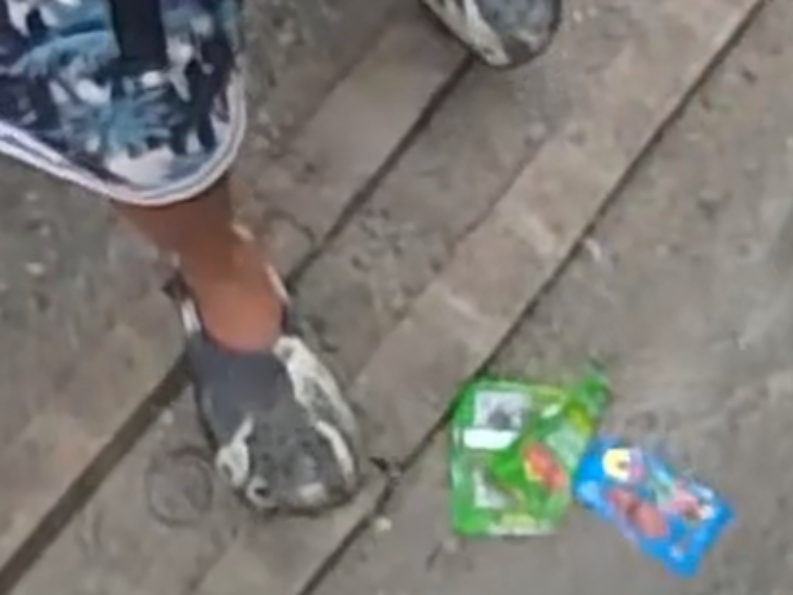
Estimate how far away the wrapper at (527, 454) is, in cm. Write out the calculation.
Opposite edges: (523, 380), (523, 537)
Real span: about 13.1 cm
Span in pixels = 537 - 380 = 157 px
Focal length: about 1510 px
Depth = focal length * real span / span in pixels = 1510 * 13.1 / 157 = 126.0 cm
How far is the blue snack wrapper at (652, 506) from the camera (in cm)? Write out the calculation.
Opposite edges: (582, 456), (713, 545)
Real span: about 13.1 cm
Span in pixels = sqrt((713 - 582)^2 + (545 - 456)^2) = 158 px
Depth = focal length * real span / span in pixels = 1510 * 13.1 / 158 = 125.2 cm
